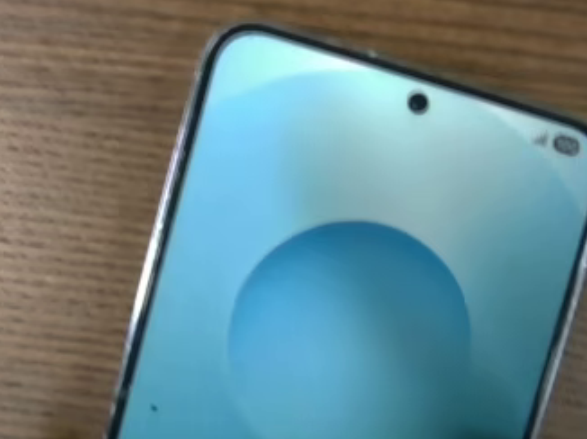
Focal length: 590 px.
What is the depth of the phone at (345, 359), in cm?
10.0
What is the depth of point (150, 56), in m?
0.099
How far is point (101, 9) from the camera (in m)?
0.098
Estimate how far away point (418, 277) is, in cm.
9.8
